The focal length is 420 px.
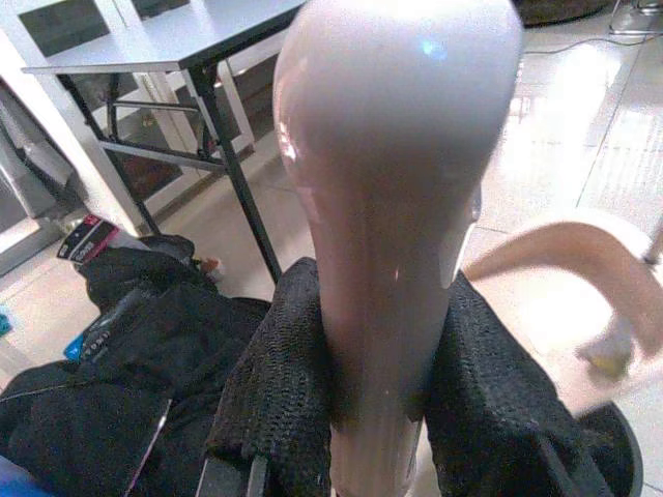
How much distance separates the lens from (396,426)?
2.96 inches

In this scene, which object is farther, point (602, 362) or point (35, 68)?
point (35, 68)

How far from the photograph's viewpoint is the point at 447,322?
70 mm

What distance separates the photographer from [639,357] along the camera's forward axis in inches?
19.02

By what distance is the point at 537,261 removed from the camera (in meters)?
0.594

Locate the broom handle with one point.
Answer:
(398, 207)

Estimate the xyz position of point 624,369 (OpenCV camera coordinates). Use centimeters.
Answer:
(33.3, 14.0, 48.8)

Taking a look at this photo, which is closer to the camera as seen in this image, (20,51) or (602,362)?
(602,362)

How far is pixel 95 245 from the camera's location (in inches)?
38.36

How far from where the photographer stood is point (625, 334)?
1.669ft

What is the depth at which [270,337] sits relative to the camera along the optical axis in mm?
68

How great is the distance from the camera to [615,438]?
0.524 metres

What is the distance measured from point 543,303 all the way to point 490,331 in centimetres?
57.3

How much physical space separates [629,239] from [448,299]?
54.9 centimetres

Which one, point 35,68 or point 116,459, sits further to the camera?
point 35,68

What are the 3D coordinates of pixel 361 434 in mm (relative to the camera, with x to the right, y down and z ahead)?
(5, 34, 78)

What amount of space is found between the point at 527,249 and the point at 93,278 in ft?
2.941

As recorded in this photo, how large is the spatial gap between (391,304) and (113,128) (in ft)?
4.088
